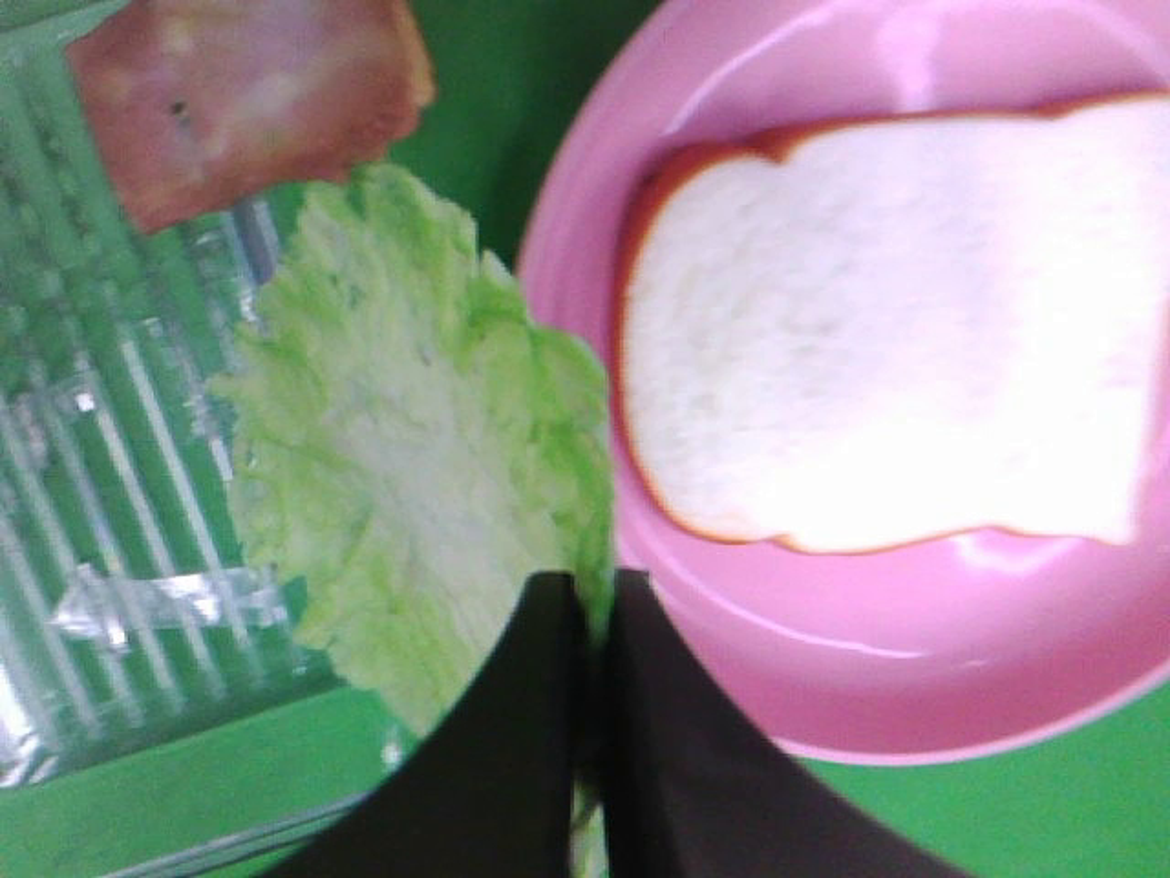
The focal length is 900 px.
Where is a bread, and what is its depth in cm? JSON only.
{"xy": [891, 324], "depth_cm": 22.0}
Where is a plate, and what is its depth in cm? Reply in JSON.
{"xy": [980, 641], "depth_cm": 25.6}
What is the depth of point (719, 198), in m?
0.208
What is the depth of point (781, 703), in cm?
25.1
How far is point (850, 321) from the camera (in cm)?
21.8
